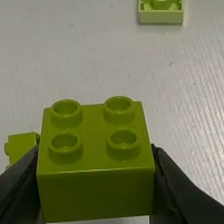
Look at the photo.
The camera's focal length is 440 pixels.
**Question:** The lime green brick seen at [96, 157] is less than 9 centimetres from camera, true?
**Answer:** no

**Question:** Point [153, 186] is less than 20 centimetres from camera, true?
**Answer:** yes

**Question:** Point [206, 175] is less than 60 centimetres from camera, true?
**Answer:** yes

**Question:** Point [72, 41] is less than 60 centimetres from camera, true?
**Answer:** yes

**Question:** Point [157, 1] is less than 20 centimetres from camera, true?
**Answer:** no

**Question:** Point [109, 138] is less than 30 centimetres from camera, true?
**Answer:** yes

